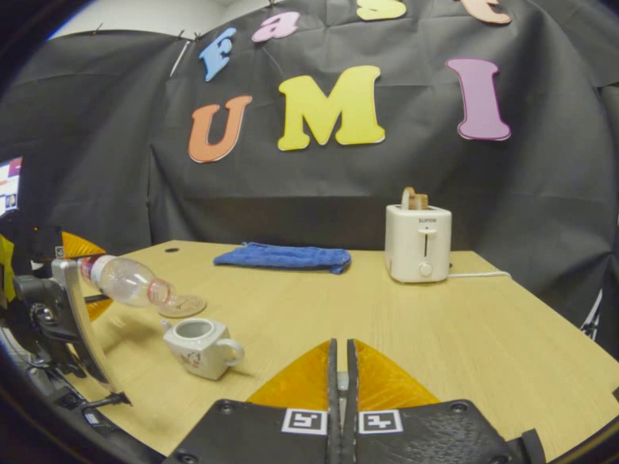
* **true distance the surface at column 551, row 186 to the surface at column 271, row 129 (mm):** 916
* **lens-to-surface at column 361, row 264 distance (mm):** 634
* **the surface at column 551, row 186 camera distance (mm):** 433
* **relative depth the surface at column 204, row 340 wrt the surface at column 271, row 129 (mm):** -605
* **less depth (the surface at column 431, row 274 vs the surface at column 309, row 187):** surface at column 431, row 274
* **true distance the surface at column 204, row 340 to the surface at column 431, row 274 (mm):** 427
